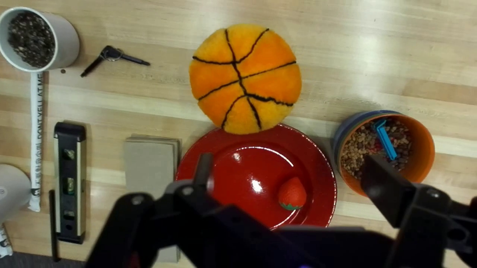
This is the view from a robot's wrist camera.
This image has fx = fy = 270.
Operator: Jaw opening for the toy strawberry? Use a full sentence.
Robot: The width across the toy strawberry works out to 4.6 centimetres.
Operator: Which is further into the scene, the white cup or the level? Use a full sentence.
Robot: Between the level and the white cup, the one that lies farther from the camera is the level.
